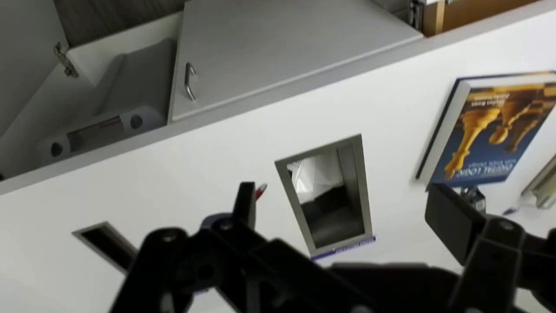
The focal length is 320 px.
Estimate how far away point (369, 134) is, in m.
0.580
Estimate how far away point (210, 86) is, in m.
0.602
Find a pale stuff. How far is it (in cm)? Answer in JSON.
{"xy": [317, 174], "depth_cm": 70.5}
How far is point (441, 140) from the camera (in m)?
0.608
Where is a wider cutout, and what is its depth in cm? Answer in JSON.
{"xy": [364, 187], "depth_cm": 67.9}
